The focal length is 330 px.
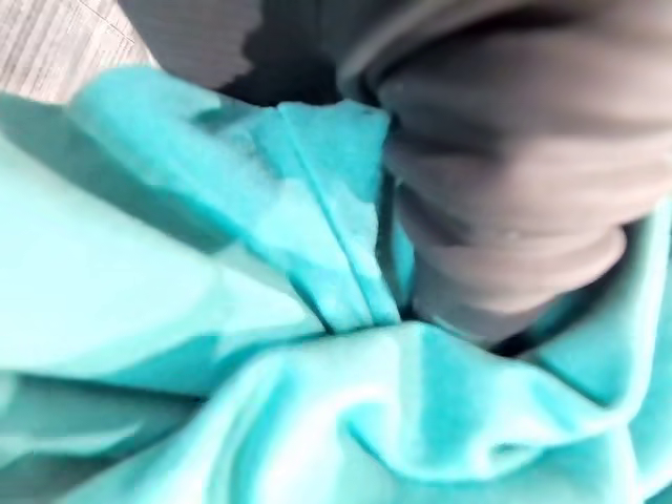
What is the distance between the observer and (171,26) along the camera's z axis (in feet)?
0.274

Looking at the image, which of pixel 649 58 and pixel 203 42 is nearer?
pixel 649 58

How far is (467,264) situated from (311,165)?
0.037 meters

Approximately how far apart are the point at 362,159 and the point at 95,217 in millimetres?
49

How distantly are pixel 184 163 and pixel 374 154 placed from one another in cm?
3.8

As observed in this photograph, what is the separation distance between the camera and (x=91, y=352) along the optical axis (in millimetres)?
54

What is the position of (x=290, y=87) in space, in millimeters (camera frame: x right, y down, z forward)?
(-13, -43, 77)

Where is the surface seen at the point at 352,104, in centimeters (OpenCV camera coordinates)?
(0.2, -3.3, 6.4)

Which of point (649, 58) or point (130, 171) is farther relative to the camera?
point (130, 171)

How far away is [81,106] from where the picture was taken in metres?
0.063

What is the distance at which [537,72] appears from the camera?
40 mm

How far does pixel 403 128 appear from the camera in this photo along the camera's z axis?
0.056m

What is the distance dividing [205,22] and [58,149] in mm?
45

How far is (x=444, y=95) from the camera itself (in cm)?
4.7

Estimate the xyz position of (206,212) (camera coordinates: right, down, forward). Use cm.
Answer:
(-2.8, -1.2, 6.6)

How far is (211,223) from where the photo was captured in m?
0.066

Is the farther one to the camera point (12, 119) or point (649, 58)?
point (12, 119)

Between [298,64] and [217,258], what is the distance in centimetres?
4.7

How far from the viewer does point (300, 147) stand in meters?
0.067

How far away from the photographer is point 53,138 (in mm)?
63
